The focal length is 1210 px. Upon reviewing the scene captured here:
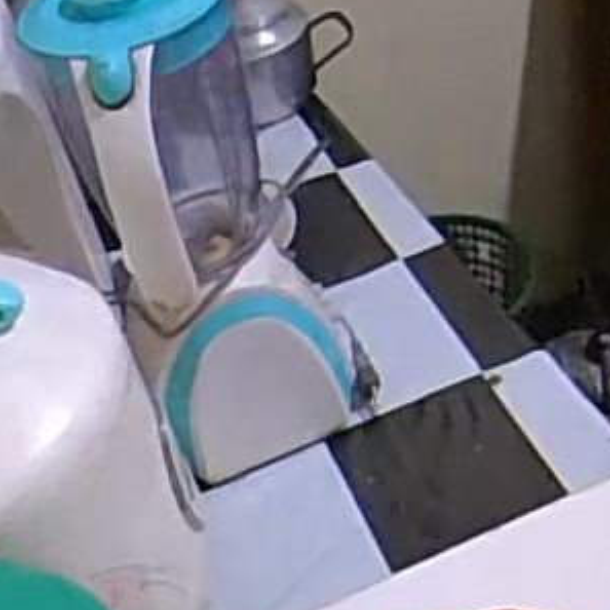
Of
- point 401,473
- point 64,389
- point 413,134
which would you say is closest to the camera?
point 64,389

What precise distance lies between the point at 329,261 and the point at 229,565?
1.073 ft

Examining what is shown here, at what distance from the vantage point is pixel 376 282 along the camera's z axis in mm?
1090

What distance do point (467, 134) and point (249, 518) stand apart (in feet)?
3.98

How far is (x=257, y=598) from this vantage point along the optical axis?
84.0 cm

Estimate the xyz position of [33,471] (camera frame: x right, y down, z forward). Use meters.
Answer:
(-0.147, 0.090, 0.653)

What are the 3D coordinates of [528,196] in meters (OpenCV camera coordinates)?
(0.328, -0.159, 1.775)

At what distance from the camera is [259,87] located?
1251 millimetres

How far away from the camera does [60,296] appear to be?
0.72 m

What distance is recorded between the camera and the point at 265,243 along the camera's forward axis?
2.803 feet

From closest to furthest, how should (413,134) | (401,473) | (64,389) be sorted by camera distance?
(64,389) → (401,473) → (413,134)

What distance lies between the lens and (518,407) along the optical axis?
37.14 inches

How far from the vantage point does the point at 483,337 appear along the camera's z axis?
71.88 inches

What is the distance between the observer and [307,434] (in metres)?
0.93

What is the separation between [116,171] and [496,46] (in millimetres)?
1291

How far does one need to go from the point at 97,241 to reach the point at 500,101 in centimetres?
115.6

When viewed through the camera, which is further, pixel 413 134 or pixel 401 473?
pixel 413 134

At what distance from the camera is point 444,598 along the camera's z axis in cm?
73.1

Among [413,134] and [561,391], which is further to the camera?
[413,134]

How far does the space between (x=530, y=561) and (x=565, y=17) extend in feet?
3.45

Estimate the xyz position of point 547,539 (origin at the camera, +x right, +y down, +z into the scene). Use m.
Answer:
(0.148, 0.143, 0.738)

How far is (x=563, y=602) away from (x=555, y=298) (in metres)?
1.15
